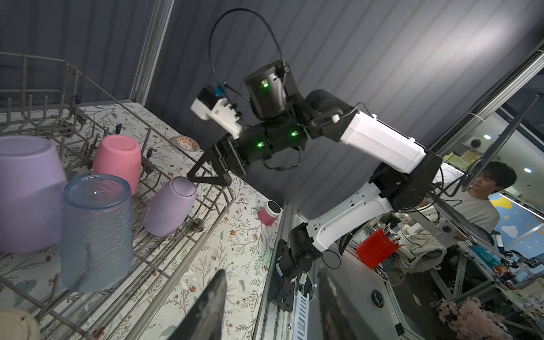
Splitting the image down the middle and listing items per half, on which half's list, right or left, does the translucent blue cup at pixel x=97, y=207 appear?
(A) right
(B) left
-> B
Which way should a virtual pan shift the view, right or left, so that the dish rack at pixel x=70, y=314 drifts toward the centre?
(A) left
(B) right
-> A
Would the translucent blue cup at pixel x=97, y=207 be left of centre in a horizontally flipped copy of this image?
(A) yes
(B) no
-> B
